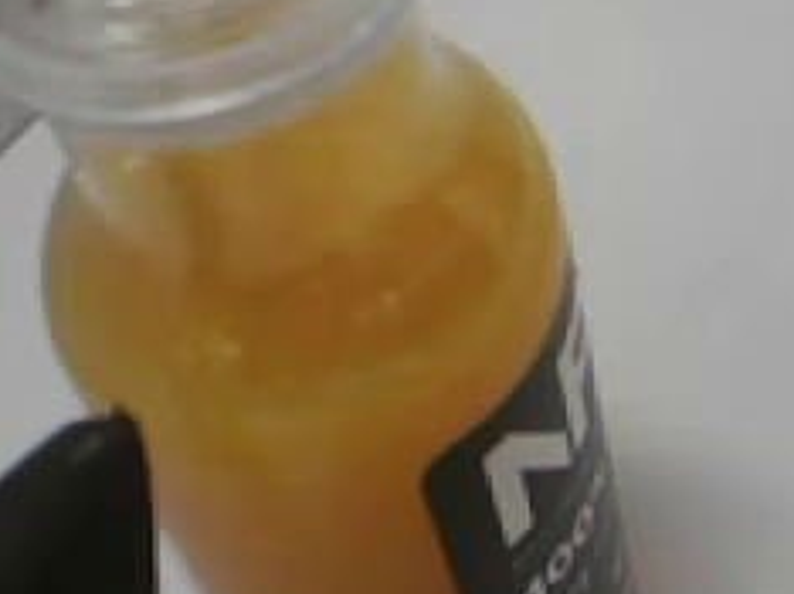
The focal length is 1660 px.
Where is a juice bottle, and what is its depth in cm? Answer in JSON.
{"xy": [317, 283], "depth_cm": 14.4}
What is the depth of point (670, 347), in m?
0.298
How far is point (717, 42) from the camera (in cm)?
34.8
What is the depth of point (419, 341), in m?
0.149
